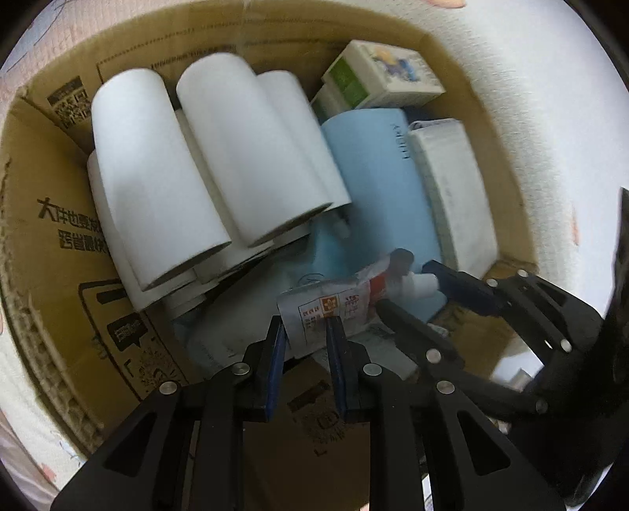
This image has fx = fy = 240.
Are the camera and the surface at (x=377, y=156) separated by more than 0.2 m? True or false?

False.

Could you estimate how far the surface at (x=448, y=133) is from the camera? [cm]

14.9 cm.

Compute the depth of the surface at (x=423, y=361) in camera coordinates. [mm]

90 mm.

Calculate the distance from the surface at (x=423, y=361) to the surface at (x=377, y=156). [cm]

12.1 cm.

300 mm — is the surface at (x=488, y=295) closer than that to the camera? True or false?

True.

